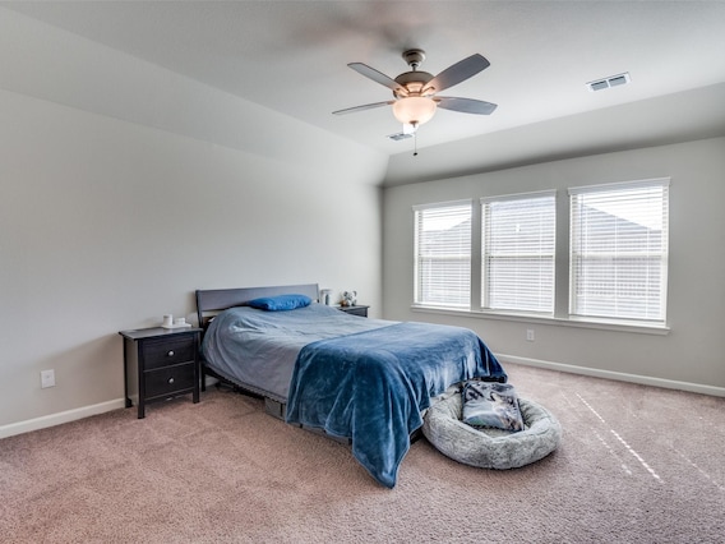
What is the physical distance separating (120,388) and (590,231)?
503 centimetres

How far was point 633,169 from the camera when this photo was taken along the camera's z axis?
13.4ft

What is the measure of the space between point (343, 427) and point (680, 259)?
376 centimetres

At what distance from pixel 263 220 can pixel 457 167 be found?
8.71 ft

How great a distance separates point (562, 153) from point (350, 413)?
12.6 ft

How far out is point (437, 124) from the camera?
14.1ft

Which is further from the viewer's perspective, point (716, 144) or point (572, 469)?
point (716, 144)

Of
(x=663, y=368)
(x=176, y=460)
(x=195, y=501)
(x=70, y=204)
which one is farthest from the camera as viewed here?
(x=663, y=368)

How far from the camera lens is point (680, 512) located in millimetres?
1980

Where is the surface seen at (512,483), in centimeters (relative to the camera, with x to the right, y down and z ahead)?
(87, 122, 224)

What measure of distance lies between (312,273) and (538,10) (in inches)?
145

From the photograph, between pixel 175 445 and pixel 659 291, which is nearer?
pixel 175 445

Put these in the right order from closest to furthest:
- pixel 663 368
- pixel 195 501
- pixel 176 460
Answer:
pixel 195 501
pixel 176 460
pixel 663 368

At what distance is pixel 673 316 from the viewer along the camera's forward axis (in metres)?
3.91

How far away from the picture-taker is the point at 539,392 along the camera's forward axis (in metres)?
3.81

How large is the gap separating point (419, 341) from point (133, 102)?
122 inches

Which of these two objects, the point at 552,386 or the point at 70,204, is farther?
the point at 552,386

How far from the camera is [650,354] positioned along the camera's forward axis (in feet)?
13.2

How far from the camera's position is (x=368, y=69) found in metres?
2.29

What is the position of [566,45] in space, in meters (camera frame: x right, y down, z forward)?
(1.40, -1.56, 2.68)

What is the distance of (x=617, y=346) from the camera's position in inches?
166

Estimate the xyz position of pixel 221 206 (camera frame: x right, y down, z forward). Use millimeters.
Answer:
(-1502, -700, 4184)

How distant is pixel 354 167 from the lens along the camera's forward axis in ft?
17.9
